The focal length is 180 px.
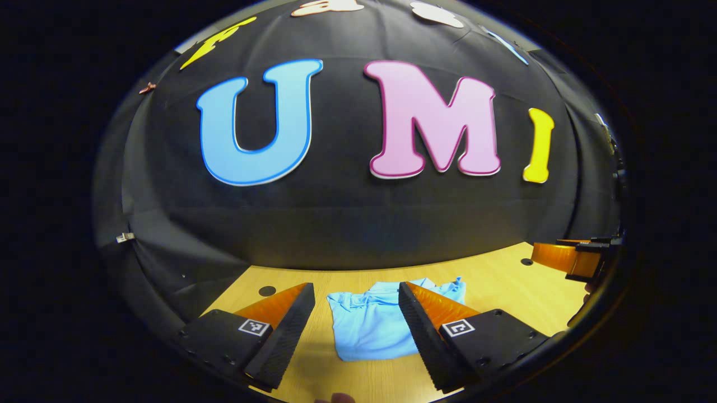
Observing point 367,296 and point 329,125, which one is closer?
point 329,125

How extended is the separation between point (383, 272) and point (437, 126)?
1.541ft

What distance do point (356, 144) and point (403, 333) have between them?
1.492 feet

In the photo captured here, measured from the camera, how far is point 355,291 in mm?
427

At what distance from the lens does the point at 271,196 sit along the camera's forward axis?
0.38 meters

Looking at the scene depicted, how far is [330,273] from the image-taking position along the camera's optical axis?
50.8 centimetres

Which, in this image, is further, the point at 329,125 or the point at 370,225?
the point at 370,225

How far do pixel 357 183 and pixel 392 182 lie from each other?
0.08 meters

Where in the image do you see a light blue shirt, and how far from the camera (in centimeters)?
[372,324], 30.8 centimeters

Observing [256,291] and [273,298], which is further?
[256,291]

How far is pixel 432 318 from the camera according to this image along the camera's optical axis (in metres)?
0.08

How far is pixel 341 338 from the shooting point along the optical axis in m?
0.27

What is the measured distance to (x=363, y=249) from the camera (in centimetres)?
46.2

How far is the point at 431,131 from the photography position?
0.34 meters

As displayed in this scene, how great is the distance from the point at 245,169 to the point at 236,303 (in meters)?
0.41

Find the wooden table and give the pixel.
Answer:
(516, 290)

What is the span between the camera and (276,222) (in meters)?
0.41

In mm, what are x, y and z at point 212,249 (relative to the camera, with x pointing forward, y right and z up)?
(446, -496, -174)

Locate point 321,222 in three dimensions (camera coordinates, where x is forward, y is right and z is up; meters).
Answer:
(0.415, -0.086, -0.047)
